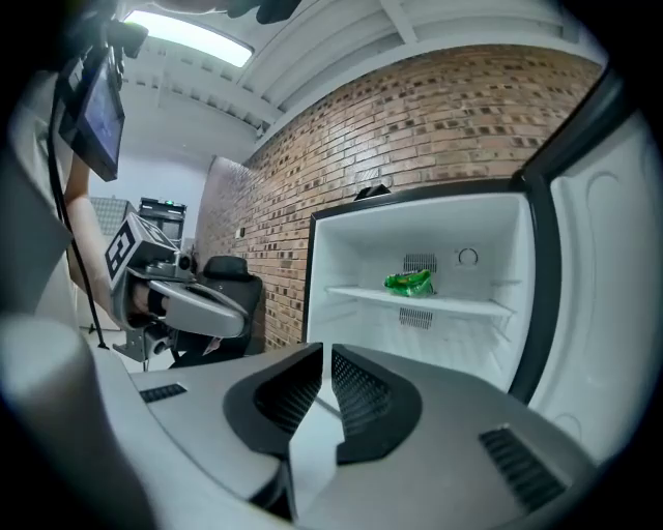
how far away is the green packet seen at (409, 282) from the camera in this shot
Use centimeters. Roughly is fine. approximately 28cm
Is the shelf seen at (456, 303) less than 10cm away from where the picture was taken? no
Compute the depth of the open fridge seen at (364, 248) in camera coordinates. Use centimeters. Roughly is fine. approximately 47cm
Along the optical axis, what's the offset from the spot at (457, 341) to the spot at (265, 295) (centimeters)? Roughly is fine. approximately 83cm
